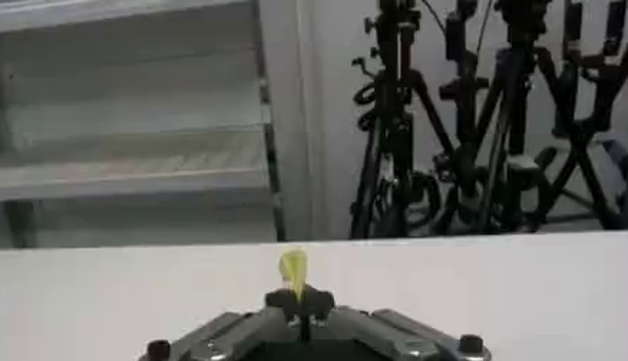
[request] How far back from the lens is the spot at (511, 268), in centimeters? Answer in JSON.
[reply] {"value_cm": 43.6}
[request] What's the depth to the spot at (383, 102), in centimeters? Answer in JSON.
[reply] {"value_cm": 98.4}
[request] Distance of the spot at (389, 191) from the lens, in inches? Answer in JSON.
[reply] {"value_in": 40.8}
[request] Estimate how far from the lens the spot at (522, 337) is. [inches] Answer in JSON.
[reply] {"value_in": 13.7}
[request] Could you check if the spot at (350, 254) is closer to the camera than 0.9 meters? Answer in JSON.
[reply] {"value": true}
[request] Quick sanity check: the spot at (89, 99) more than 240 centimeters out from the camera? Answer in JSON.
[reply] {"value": false}
